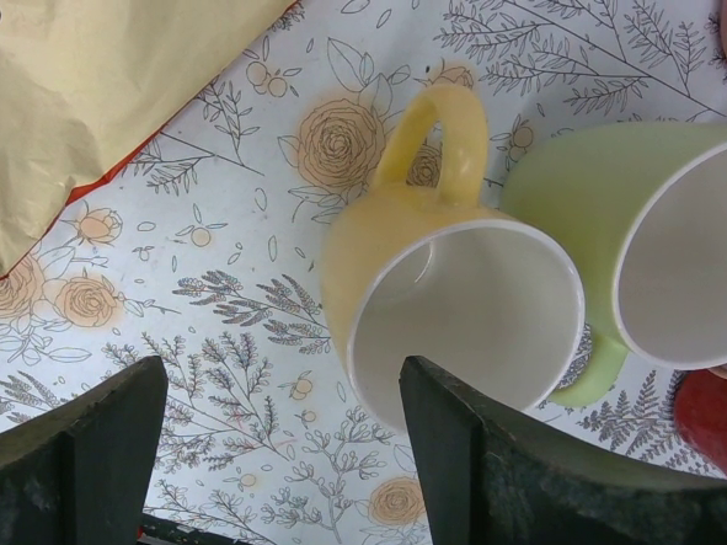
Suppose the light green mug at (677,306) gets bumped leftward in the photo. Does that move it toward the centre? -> yes
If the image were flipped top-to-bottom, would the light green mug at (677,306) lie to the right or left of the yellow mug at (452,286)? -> right
